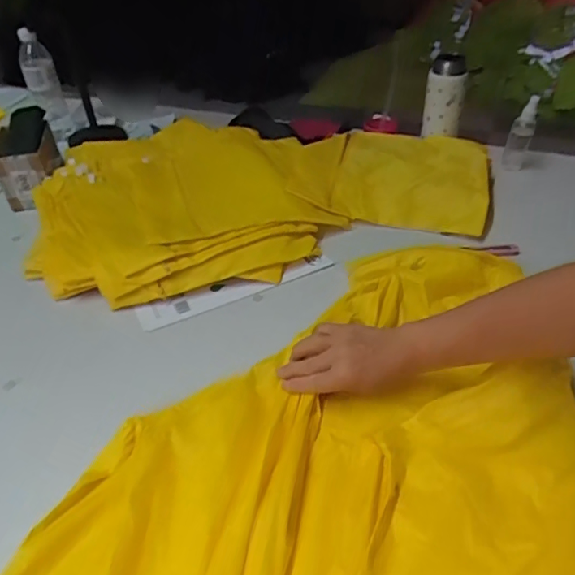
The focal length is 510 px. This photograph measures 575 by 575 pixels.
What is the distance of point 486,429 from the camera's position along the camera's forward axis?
0.504 meters

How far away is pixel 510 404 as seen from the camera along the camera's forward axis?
0.508 metres

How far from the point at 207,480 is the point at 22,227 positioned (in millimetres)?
609

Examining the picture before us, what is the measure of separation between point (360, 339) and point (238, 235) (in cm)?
29.4

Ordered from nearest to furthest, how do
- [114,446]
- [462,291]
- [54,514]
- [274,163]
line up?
1. [54,514]
2. [114,446]
3. [462,291]
4. [274,163]

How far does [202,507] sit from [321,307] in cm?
34.9

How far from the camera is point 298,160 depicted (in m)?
0.887

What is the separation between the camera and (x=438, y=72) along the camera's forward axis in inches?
36.42

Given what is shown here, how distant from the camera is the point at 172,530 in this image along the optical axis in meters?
0.435

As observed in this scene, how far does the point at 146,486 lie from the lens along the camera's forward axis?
467mm

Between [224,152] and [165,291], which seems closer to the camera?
[165,291]

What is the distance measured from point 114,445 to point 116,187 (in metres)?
0.496

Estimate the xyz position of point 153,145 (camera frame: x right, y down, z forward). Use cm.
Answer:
(-24.8, -26.3, 93.7)

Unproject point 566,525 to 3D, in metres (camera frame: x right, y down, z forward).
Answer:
(0.245, 0.208, 0.443)

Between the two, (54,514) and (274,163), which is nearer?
(54,514)

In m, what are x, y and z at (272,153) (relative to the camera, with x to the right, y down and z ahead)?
(-0.027, -0.245, 0.922)

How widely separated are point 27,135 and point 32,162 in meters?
0.062

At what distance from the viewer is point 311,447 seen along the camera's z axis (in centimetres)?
52.4

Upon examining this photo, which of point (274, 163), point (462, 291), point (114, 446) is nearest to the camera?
point (114, 446)

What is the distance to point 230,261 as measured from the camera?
73.2 cm

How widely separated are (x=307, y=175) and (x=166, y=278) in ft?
1.065

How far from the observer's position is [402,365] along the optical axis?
514 mm

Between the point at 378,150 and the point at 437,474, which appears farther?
the point at 378,150
